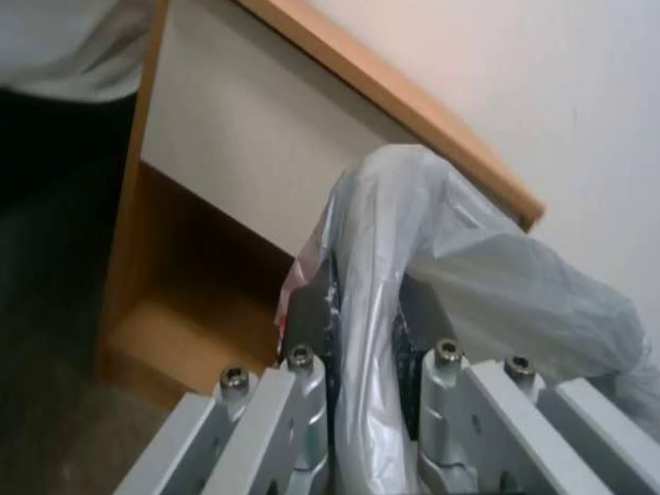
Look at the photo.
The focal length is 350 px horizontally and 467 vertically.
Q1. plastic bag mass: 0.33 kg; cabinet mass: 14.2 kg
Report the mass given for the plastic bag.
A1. 0.33 kg

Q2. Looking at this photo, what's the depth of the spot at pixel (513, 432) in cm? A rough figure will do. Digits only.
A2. 7

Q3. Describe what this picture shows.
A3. A gripper holds a crumpled, translucent plastic bag in front of a wooden cabinet with a white front panel and an open shelf space, beside a pale wall.

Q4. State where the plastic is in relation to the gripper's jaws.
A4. The plastic is held between the gripper's jaws.

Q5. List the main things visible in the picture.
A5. Plastic bag, gripper, wooden nightstand, wall, pale fabric

